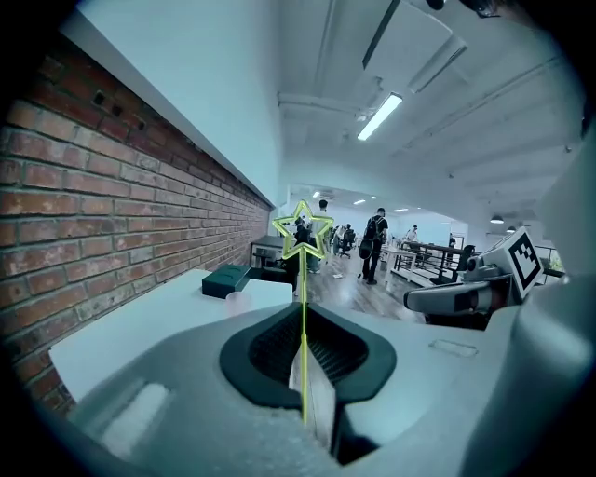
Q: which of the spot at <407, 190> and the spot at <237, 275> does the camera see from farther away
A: the spot at <407, 190>
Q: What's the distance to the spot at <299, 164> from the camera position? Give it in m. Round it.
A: 3.1 m
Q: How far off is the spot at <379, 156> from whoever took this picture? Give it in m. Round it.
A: 3.1 m
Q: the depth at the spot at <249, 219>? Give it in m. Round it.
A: 1.7 m
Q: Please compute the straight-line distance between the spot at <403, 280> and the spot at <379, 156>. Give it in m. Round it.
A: 3.3 m
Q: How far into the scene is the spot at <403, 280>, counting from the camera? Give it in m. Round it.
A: 3.0 m
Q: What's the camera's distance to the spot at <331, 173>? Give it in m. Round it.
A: 3.1 m
